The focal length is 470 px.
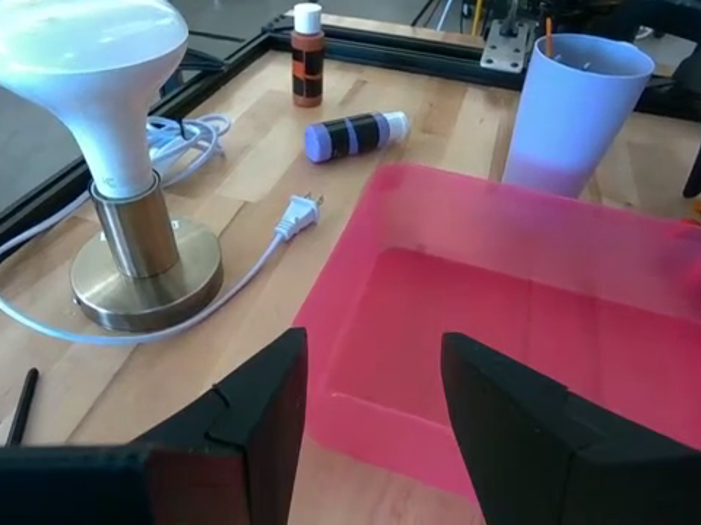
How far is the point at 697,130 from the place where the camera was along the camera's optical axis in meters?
0.53

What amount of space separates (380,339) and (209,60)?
403mm

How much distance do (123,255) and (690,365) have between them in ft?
1.17

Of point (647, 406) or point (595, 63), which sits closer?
point (647, 406)

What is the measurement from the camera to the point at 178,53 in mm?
217

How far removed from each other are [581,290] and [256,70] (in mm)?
456

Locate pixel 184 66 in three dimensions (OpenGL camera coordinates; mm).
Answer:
(-188, 222, -528)

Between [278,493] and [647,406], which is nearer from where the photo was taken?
[278,493]

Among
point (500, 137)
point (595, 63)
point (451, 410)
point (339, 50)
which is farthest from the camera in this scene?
point (339, 50)

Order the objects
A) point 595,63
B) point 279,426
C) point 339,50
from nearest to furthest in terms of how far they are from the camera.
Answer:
point 279,426 < point 595,63 < point 339,50

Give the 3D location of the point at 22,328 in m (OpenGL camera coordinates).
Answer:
(-0.205, -0.041, -0.285)

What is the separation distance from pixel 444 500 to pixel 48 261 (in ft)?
0.99

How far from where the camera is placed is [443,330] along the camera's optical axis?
30.6cm

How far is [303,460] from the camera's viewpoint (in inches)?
9.43

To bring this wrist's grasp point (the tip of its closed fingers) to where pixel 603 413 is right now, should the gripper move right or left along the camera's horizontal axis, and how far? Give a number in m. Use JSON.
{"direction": "right", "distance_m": 0.030}

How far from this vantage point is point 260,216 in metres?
0.38

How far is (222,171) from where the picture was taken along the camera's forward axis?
1.388 ft

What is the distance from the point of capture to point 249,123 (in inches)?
19.22

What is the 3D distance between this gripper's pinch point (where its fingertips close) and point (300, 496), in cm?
15.3

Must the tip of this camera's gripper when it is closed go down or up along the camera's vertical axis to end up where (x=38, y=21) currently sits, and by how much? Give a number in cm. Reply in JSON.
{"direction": "up", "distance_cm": 12.2}

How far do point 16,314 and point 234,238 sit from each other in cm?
15.0

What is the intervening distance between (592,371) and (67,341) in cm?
32.0

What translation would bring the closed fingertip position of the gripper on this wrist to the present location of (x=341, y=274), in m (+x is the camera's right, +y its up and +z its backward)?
(-0.012, 0.013, -0.168)

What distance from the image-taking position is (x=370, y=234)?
324mm

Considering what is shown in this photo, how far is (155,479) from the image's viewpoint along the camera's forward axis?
3.5 cm

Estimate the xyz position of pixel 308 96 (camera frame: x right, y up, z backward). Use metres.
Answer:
(-0.046, 0.180, -0.513)

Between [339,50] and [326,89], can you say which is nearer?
[326,89]
